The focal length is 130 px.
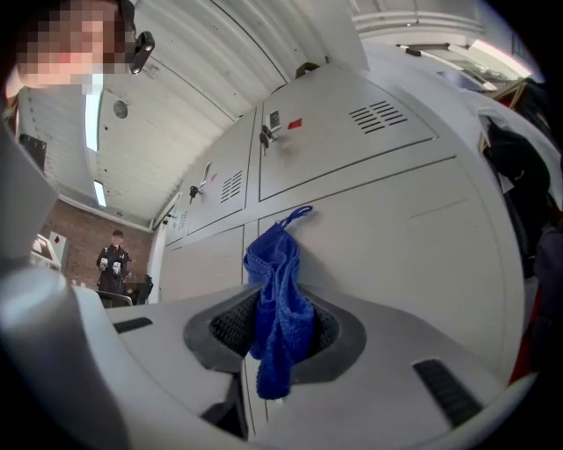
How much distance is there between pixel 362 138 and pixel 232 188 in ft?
0.810

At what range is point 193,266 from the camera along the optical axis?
0.272m

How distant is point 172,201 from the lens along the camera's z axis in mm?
2417

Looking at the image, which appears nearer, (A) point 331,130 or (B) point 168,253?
(A) point 331,130

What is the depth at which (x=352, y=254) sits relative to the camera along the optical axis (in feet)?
0.368

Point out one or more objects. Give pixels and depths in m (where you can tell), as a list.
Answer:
- person (114, 260)
- door (396, 237): 0.094 m
- cloth (280, 308)

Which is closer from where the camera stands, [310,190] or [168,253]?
[310,190]

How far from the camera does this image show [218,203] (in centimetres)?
28.5

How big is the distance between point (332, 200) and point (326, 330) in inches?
4.72

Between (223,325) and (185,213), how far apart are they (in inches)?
19.29

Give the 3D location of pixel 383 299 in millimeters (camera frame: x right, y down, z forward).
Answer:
(85, 64, 85)

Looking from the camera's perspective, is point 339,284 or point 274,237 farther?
point 274,237

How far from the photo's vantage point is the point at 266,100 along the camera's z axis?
1.171 feet

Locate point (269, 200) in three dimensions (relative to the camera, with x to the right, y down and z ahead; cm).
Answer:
(-1.6, -3.2, 19.3)

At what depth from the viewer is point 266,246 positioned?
0.441 feet

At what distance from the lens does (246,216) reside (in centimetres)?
21.2

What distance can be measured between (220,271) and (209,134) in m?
1.871

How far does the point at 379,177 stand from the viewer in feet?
0.381
